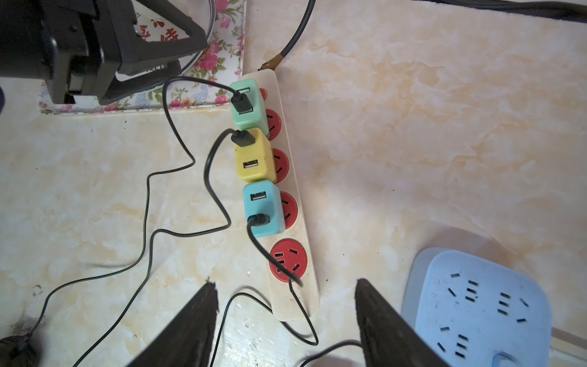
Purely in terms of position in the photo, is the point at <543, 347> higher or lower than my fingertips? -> The point at <543, 347> is lower in the photo.
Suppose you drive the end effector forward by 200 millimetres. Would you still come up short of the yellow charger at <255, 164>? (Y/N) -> N
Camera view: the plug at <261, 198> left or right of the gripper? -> For the plug at <261, 198>, it's left.
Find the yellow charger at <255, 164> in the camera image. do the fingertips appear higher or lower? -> In the camera image, the fingertips appear lower than the yellow charger at <255, 164>.
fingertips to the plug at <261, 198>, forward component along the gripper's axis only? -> 7.7 centimetres in the pointing direction.
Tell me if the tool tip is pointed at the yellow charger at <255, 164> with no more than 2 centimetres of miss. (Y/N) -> N
